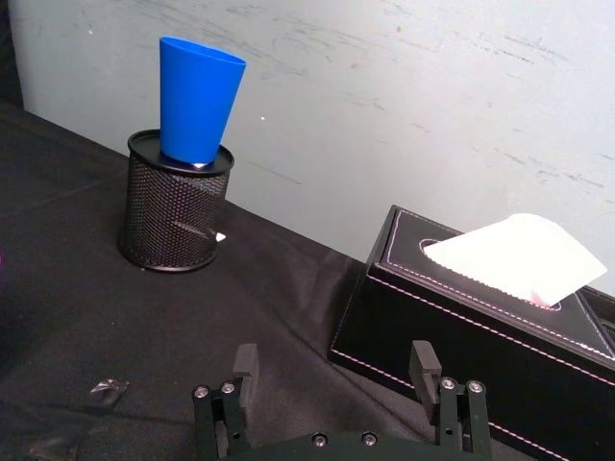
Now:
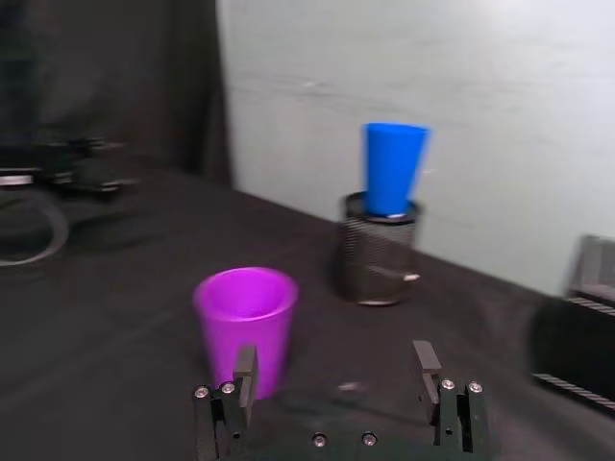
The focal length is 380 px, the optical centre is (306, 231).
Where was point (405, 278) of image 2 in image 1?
[212, 238]
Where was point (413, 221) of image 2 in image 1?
[223, 174]
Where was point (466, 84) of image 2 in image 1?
[309, 28]
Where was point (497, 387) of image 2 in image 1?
[292, 367]
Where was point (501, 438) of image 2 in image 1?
[286, 429]
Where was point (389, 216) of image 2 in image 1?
[191, 165]
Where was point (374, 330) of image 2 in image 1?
[162, 305]
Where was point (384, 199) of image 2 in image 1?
[186, 142]
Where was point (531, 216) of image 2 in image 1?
[354, 179]
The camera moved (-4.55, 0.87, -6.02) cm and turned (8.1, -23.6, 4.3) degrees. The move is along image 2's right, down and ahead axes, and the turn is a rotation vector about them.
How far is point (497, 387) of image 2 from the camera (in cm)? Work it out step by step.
In image 1: (292, 367)
Lens distortion: small
Without the rotation = (292, 367) rotated by (-8.1, 23.6, -4.3) degrees = (475, 441)
Parallax in y = 441 - 387 = 54 px
Pixels from centre = 441 - 231 = 210 px
Depth = (focal length * move down - pixels from centre * move ahead) / parallax = (380 * 0.87 - 210 * (-6.02)) / 54 = (330.6 - (-1264.2)) / 54 = 1594.8 / 54 = 29.5 cm
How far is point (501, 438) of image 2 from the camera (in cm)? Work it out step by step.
In image 1: (286, 429)
Lens distortion: small
Without the rotation = (286, 429) rotated by (-8.1, 23.6, -4.3) degrees = (476, 518)
Parallax in y = 518 - 438 = 80 px
Pixels from centre = 518 - 231 = 287 px
Depth = (focal length * move down - pixels from centre * move ahead) / parallax = (380 * 0.87 - 287 * (-6.02)) / 80 = (330.6 - (-1727.74)) / 80 = 2058.34 / 80 = 25.7 cm
